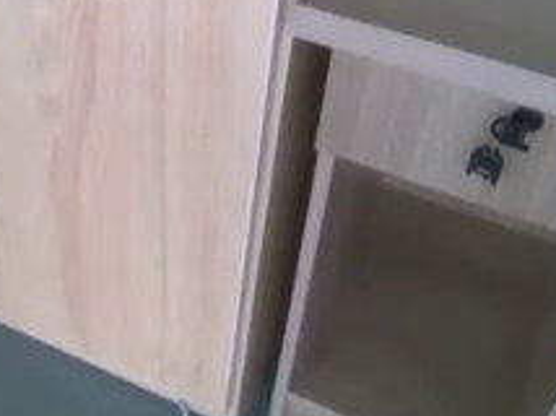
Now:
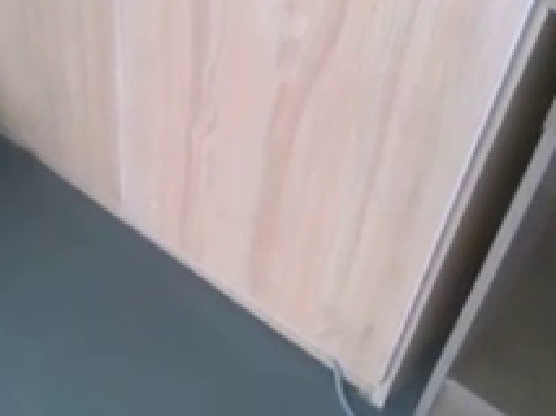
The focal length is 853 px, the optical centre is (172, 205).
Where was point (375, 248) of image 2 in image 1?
[186, 287]
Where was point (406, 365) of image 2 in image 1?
[246, 388]
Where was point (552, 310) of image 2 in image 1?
[376, 300]
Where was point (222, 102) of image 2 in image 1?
out of view
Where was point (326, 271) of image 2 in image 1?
[145, 316]
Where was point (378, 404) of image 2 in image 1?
out of view
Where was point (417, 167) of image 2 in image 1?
[205, 205]
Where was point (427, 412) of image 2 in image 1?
out of view
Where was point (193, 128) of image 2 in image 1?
out of view
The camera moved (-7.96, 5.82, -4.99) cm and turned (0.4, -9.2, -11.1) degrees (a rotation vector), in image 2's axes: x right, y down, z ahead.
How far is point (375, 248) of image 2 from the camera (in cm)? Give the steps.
Same point in image 1: (186, 287)
Lens distortion: small
Without the rotation = (186, 287) rotated by (-0.4, 9.2, 11.1) degrees = (307, 309)
Shift in x = 307 - 375 = -68 px
Pixels from centre = 307 - 172 = 135 px
Depth = (focal length * move right - pixels from centre * move ahead) / shift = (853 * (-7.96) - 135 * (-4.99)) / (-68) = (-6789.88 - (-673.65)) / (-68) = -6116.23 / (-68) = 89.9 cm
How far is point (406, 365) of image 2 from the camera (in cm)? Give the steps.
Same point in image 1: (246, 388)
Lens distortion: small
Without the rotation = (246, 388) rotated by (-0.4, 9.2, 11.1) degrees = (348, 423)
Shift in x = 348 - 406 = -58 px
Pixels from centre = 348 - 172 = 176 px
Depth = (focal length * move right - pixels from centre * move ahead) / shift = (853 * (-7.96) - 176 * (-4.99)) / (-58) = (-6789.88 - (-878.24)) / (-58) = -5911.64 / (-58) = 101.9 cm
